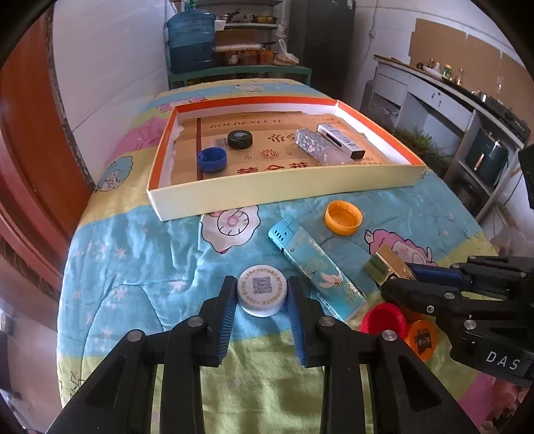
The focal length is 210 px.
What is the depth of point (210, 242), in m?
0.146
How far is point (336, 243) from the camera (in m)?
0.150
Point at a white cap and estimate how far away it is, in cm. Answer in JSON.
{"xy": [262, 294], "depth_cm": 11.1}
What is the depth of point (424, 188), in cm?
21.2
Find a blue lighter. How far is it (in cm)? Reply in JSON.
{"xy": [315, 265], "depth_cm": 12.7}
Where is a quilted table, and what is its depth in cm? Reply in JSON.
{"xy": [140, 254], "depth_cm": 13.5}
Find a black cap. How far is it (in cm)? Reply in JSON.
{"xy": [239, 139], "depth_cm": 21.9}
